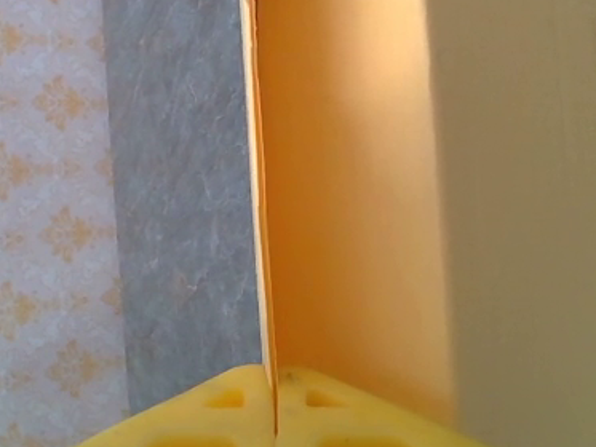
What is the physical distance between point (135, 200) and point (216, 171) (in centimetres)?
18.2

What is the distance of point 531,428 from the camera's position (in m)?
0.096

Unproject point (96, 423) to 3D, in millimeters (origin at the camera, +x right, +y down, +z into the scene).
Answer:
(-209, 207, 663)

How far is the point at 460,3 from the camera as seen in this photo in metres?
0.086

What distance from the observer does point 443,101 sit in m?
0.086

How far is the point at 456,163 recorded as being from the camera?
8.7cm

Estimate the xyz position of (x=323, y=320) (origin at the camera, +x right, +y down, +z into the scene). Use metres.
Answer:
(0.004, 0.015, 0.103)

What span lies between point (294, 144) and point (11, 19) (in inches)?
25.31

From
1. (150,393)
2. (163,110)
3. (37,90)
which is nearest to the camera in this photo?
(163,110)

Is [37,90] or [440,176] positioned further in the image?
[37,90]

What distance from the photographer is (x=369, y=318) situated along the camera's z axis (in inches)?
3.80

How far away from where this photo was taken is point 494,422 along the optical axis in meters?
0.092

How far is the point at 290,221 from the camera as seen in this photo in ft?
0.352

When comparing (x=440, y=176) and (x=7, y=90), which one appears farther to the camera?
(x=7, y=90)

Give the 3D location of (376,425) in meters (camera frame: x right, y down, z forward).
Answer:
(0.009, 0.023, 0.075)

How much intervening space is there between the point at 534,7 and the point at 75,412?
2.163 ft

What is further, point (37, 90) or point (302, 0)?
point (37, 90)

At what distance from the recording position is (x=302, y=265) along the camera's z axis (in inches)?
4.16

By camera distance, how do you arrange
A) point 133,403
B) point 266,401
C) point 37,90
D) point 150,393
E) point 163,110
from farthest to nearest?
point 37,90
point 133,403
point 150,393
point 163,110
point 266,401

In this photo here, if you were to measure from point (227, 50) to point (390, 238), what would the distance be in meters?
0.295

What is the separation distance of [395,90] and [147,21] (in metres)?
0.442

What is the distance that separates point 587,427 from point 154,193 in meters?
0.435

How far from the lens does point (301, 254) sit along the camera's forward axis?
0.106 metres
